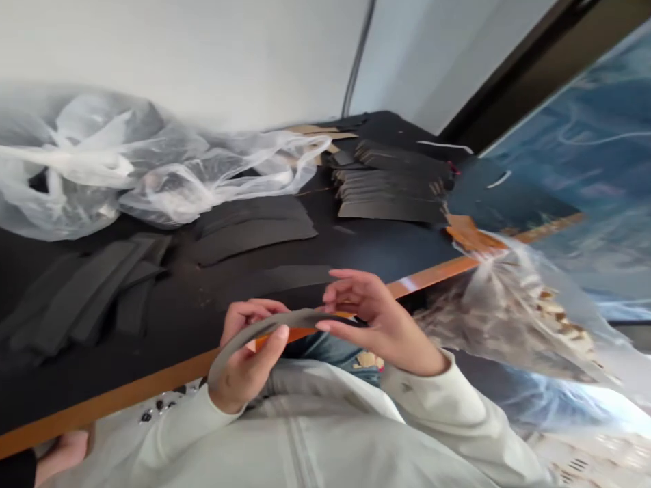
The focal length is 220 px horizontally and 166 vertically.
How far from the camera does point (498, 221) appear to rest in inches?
20.64

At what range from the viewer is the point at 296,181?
41.9 cm

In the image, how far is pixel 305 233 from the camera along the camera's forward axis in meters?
0.393

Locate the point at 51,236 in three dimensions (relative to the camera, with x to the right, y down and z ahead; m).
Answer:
(-0.439, -0.017, 0.250)

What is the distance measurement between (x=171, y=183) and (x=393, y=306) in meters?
0.343

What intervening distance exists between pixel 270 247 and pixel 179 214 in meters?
0.164

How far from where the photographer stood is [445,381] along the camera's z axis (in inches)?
9.19

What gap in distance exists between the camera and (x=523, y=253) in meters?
0.493

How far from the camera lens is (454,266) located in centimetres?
43.1

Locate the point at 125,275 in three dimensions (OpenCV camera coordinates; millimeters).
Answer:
(-284, 60, 251)

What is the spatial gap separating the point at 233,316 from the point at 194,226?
248 millimetres

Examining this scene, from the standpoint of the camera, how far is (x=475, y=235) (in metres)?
0.486

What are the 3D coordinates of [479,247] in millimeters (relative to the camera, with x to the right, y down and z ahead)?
(255, 8, 467)

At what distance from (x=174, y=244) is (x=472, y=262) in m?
0.507

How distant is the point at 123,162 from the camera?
23.3 cm

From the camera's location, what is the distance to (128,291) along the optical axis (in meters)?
0.252

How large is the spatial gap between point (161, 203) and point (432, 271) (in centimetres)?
45.1

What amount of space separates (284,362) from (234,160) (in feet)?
1.452
